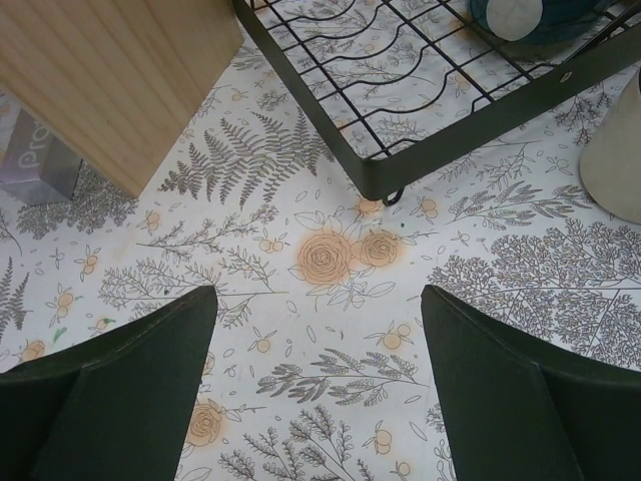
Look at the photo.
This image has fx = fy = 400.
Which way the blue bowl at x=546, y=20 moves to reach the silver toothpaste box at x=38, y=169, left or right in the image: left.
The silver toothpaste box at x=38, y=169 is the target; the vertical direction the blue bowl at x=546, y=20 needs to travel in the image is down.
